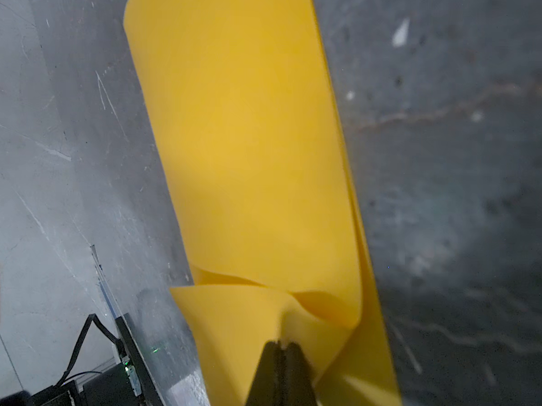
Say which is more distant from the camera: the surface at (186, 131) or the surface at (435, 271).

I think the surface at (186, 131).

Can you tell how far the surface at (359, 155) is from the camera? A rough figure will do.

The surface at (359, 155) sits about 2 inches away.

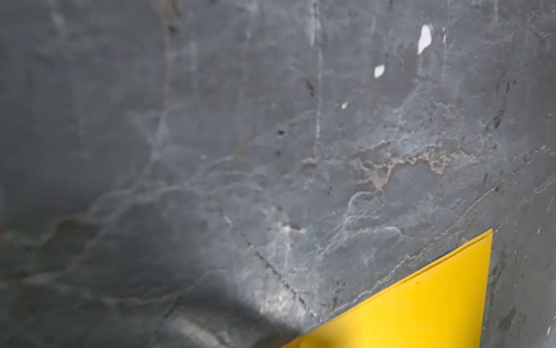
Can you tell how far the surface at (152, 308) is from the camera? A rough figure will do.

The surface at (152, 308) sits about 3 inches away.

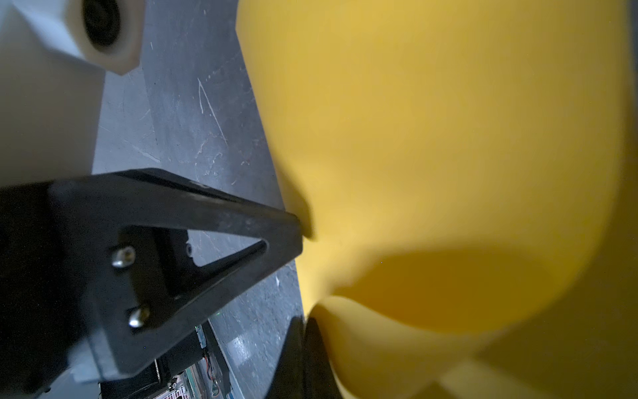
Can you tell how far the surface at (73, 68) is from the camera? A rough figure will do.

The surface at (73, 68) sits about 3 inches away.

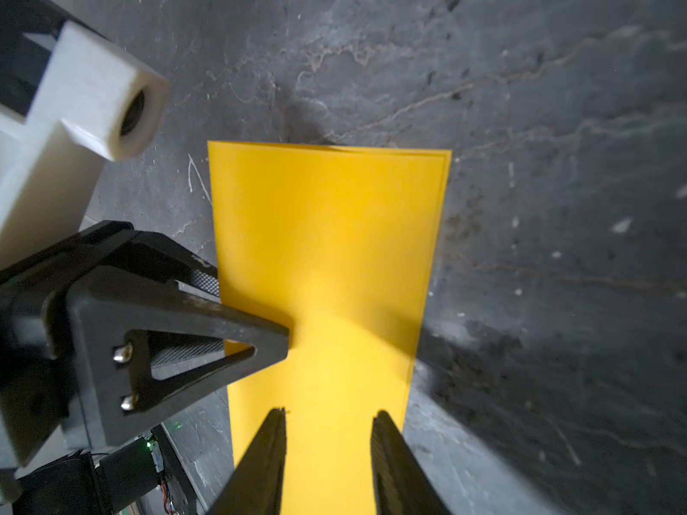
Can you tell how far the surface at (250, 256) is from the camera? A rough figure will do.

The surface at (250, 256) sits about 5 inches away.

